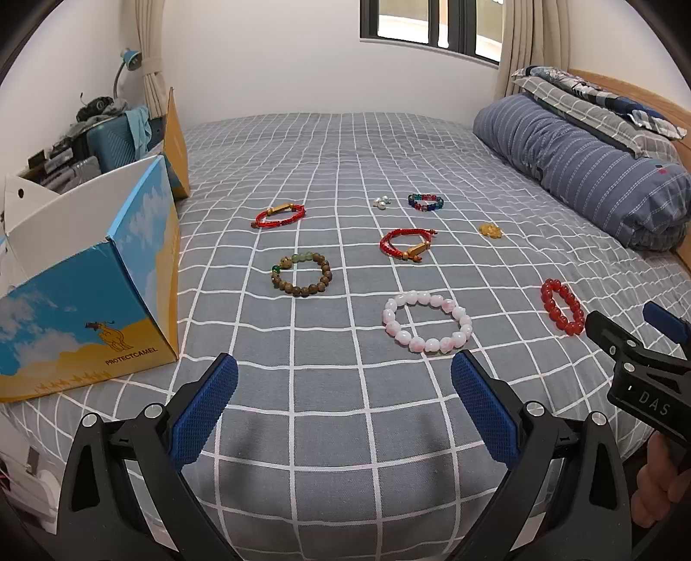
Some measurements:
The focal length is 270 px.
From the camera, how far is pixel <373, 435>?
About 143 millimeters

Determine whether pixel <322, 141> or pixel <445, 301> is closer to the camera.
Pixel <445, 301>

Tell me the distance from the camera to pixel <281, 323>.
About 215 millimeters

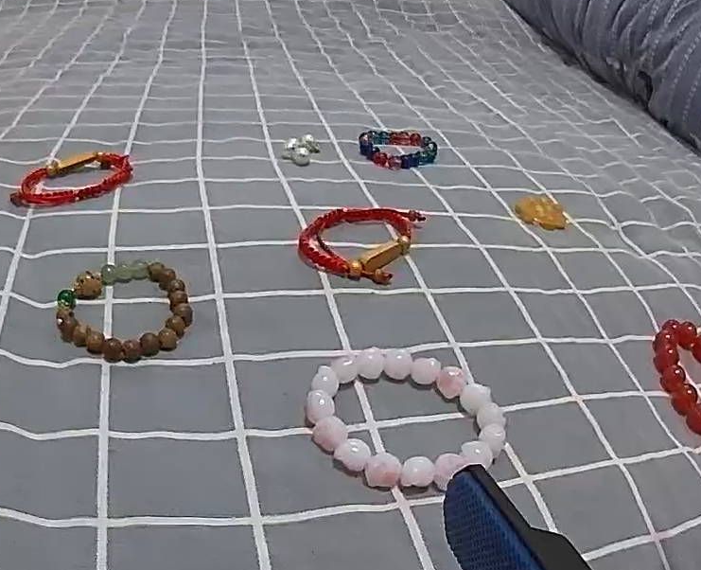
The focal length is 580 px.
From the camera, how far is pixel <507, 91>?
About 669 millimeters

Determine whether pixel <99, 110> or pixel <656, 559> is closer to the camera.
Pixel <656, 559>

Tell me the distance from the camera to pixel <7, 458>.
About 168 millimeters

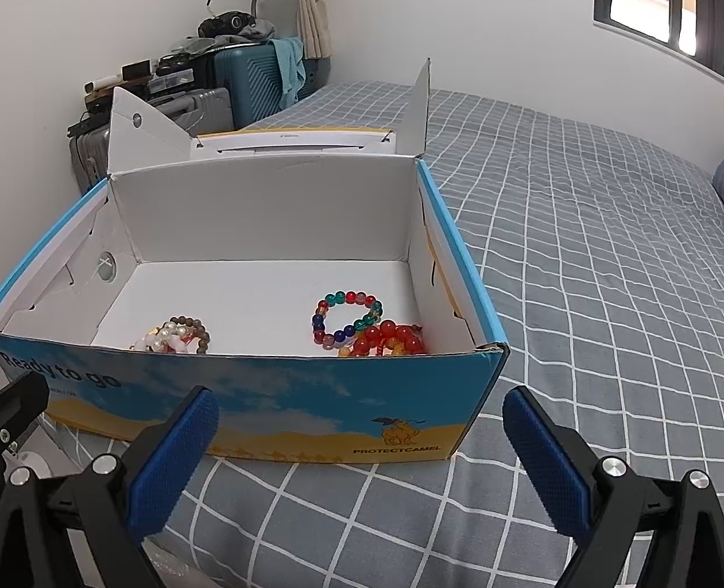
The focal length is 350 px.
From the camera, how far is pixel <391, 232>?
About 361 millimeters

Determine whether pixel <235, 509> or pixel <581, 323> is closer to the camera.
Pixel <235, 509>

Tell me the distance from the camera to pixel <371, 523>.
About 181 millimeters

